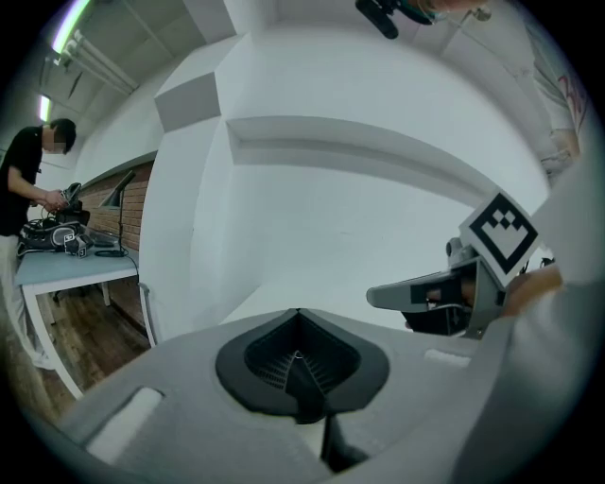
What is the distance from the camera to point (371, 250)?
0.617 metres

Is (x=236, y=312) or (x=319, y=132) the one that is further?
(x=319, y=132)

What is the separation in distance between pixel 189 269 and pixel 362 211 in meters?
0.771

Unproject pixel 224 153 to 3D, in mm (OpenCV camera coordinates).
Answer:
(-360, -404, 556)

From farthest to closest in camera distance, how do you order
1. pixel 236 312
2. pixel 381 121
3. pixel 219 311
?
1. pixel 219 311
2. pixel 381 121
3. pixel 236 312

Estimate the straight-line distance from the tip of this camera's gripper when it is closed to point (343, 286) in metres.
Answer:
0.569

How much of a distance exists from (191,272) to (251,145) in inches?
26.59

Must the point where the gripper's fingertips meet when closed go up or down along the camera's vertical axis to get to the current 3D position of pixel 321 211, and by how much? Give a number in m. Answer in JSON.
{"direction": "up", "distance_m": 0.185}

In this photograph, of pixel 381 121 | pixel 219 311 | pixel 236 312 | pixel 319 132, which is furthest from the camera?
pixel 219 311

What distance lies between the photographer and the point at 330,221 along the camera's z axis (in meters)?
0.627

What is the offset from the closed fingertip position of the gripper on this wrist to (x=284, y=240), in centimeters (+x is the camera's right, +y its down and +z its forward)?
(-9.0, -5.3, 53.0)

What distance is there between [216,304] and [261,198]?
0.583 m

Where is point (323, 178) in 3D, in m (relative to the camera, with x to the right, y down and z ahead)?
(0.100, -0.290, 0.628)

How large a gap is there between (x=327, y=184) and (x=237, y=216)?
0.453 meters

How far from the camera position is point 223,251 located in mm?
658

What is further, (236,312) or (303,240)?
(303,240)

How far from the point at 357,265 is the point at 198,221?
27.51 inches

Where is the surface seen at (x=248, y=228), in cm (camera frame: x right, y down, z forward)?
(-25.5, -5.8, 65.0)

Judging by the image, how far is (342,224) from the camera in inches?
24.57

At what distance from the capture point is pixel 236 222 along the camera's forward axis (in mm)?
654

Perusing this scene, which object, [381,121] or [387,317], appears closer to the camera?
[381,121]

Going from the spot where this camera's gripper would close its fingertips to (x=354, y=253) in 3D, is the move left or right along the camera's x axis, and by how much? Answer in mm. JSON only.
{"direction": "right", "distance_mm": 226}

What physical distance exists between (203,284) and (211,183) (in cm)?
43.5

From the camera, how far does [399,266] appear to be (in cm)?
60.9

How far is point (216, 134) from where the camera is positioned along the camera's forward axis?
473 millimetres

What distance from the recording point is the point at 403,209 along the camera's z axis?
607 mm

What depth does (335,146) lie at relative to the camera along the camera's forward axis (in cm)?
62.2
